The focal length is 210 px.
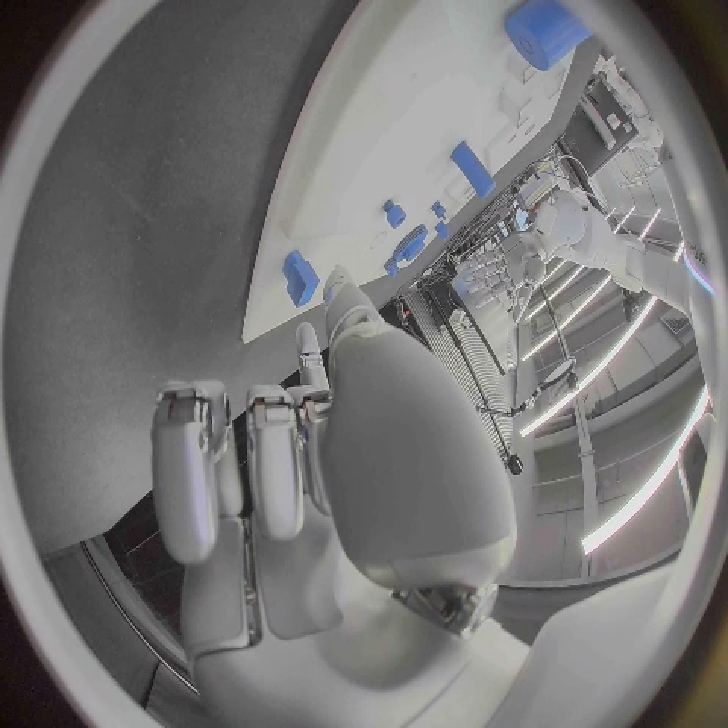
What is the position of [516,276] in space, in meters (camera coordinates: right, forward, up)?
(0.327, 0.334, 0.145)

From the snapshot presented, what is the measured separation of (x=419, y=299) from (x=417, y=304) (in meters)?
0.043

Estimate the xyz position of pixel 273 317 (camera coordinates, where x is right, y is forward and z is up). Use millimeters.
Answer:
(-83, 188, 36)

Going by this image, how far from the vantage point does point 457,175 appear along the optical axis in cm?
19.0

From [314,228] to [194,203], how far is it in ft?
0.209

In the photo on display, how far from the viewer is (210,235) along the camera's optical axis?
0.078 meters

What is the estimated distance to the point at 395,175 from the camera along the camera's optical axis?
10.9 cm

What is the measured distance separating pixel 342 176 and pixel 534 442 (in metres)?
4.067

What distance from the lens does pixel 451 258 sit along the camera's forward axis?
76.6 centimetres

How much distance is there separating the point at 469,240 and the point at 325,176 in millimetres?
795

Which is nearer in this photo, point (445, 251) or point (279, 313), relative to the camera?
point (279, 313)

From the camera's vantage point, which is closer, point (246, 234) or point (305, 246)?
point (246, 234)

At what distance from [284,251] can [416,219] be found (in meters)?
0.188

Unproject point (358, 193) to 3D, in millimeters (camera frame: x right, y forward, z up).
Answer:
(0, 103, 79)

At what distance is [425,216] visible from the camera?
0.809ft

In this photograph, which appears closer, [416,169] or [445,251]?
[416,169]

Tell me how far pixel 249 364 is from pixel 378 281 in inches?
10.45

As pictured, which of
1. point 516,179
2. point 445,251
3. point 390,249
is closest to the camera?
point 390,249

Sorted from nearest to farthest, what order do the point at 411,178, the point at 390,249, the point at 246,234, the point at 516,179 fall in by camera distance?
the point at 246,234
the point at 411,178
the point at 390,249
the point at 516,179

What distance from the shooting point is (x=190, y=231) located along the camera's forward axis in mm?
67

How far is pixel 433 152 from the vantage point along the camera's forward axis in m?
0.106

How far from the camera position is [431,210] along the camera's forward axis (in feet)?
0.794

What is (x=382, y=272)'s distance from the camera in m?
0.337
